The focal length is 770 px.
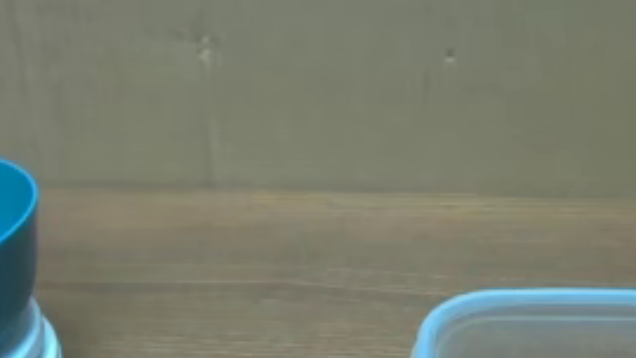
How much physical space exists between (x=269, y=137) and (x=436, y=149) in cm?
13.6

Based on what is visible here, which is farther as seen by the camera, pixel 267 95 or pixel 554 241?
pixel 267 95

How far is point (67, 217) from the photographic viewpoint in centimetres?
61.0

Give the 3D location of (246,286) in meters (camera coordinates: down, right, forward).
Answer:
(0.070, -0.045, 0.501)

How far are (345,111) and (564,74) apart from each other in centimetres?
17.2

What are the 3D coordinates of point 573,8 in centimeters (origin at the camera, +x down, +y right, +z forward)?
(-12.6, 18.9, 55.5)

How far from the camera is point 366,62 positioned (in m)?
0.595

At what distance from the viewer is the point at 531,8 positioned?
0.560 m

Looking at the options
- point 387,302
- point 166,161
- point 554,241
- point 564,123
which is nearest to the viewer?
point 387,302

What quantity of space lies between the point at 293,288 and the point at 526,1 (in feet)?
0.890

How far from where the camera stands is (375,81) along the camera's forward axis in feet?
1.969

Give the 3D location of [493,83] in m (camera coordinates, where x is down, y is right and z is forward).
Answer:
(-0.074, 0.137, 0.586)

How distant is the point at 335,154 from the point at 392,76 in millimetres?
80

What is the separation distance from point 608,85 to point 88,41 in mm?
405

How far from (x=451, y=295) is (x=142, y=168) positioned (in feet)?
0.995

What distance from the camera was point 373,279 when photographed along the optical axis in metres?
0.503

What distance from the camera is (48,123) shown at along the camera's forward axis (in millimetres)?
656

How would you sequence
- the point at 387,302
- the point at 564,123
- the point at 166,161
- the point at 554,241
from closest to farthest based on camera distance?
the point at 387,302, the point at 554,241, the point at 564,123, the point at 166,161

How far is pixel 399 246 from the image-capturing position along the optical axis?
21.43 inches

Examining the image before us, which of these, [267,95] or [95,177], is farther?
[95,177]

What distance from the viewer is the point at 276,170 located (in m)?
0.642

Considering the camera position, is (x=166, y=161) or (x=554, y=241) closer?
(x=554, y=241)

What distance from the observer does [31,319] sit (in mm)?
397
